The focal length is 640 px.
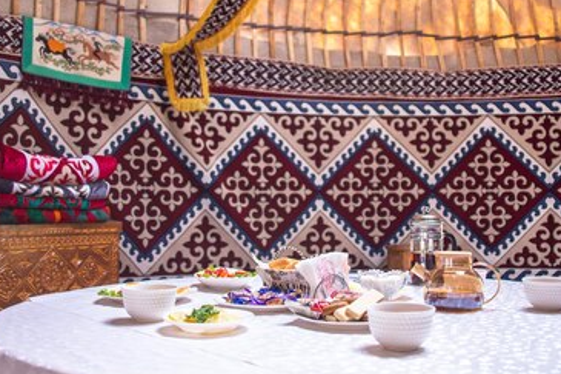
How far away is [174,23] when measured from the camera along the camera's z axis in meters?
5.03

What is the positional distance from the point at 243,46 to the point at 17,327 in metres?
4.40

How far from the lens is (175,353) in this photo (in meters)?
1.03

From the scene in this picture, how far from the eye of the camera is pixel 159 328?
49.3 inches

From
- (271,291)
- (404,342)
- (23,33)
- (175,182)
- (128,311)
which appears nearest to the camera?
(404,342)

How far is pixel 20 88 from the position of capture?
4.15 metres

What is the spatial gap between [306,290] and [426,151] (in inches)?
168

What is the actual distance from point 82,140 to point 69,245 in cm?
123

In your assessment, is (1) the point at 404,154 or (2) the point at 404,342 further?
(1) the point at 404,154

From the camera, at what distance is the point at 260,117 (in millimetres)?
5254

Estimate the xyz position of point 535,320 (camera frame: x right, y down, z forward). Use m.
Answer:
(0.52, 0.27, 1.29)

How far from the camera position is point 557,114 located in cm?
547

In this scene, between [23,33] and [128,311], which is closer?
[128,311]

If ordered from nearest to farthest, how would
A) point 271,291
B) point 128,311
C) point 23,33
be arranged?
point 128,311 < point 271,291 < point 23,33

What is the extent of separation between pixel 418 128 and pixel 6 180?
140 inches

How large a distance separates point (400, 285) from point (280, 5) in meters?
4.35

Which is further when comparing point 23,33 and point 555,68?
point 555,68

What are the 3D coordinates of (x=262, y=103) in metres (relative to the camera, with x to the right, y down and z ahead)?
(-0.15, -0.69, 5.26)

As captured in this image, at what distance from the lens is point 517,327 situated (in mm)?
1225

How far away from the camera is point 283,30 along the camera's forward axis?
18.0 ft

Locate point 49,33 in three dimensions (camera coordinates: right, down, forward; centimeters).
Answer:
(-151, -101, 422)

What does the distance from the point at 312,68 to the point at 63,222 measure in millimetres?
2719

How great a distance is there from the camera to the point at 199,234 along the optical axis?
5.01m
